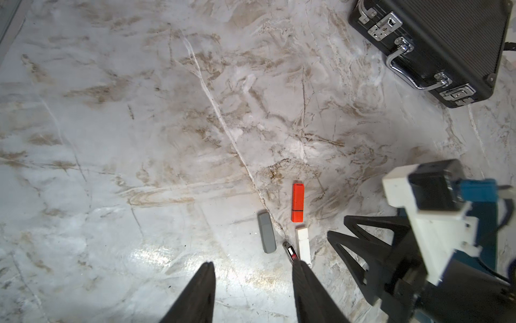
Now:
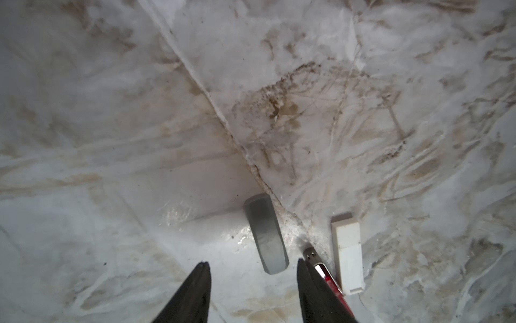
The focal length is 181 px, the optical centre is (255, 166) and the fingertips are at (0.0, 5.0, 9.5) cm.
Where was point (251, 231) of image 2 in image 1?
[259, 230]
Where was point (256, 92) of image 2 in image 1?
[266, 167]
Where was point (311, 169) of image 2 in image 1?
[287, 202]
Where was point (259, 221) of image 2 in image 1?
[264, 226]
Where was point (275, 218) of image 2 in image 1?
[271, 225]
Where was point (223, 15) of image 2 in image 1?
[255, 139]
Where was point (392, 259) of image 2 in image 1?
[323, 250]
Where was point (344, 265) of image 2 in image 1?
[301, 250]
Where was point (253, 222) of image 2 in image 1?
[261, 226]
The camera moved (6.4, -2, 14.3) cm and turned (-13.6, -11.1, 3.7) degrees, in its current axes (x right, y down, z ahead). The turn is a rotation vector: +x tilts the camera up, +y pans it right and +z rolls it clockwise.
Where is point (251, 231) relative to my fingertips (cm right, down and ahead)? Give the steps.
In image 1: (259, 230)
Lens distortion: small
With the camera's turn undone = (259, 230) rotated by (13.6, 11.1, -3.7) degrees = (296, 184)
Disparity in y = 184 - 231 = -47 px
Pixels from centre = 184 - 166 = 18 px
Depth = (focal length * move down - pixels from centre * move ahead) / disparity = (181 * (-2) - 18 * 14.3) / (-47) = (-362 - 257.4) / (-47) = -619.4 / (-47) = 13.2 cm
Right of the camera ≈ -0.3 cm
Down from the camera ≈ 4.4 cm
Offset = (right, down, depth) - fingertips = (-0.3, 4.4, 13.2) - (0.0, 5.0, 9.5) = (-0.3, -0.6, 3.7) cm
Would the fingertips close on that exact spot? no
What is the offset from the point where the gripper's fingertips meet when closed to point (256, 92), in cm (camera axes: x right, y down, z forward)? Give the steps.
In image 1: (266, 167)
Lens distortion: small
With the camera's turn undone = (266, 167) rotated by (13.6, 11.1, -3.7) degrees = (302, 121)
Disparity in x = 302 - 256 = 46 px
Pixels from centre = 302 - 255 = 47 px
Depth = (focal length * move right - pixels from centre * move ahead) / disparity = (181 * 6.4 - 47 * 14.3) / 46 = (1158.4 - 672.1) / 46 = 486.3 / 46 = 10.6 cm
Right of the camera ≈ 0.1 cm
Down from the camera ≈ -4.0 cm
Offset = (right, down, depth) - fingertips = (0.1, -4.0, 10.6) - (0.0, 5.0, 9.5) = (0.1, -9.0, 1.1) cm
Would the fingertips close on that exact spot? no
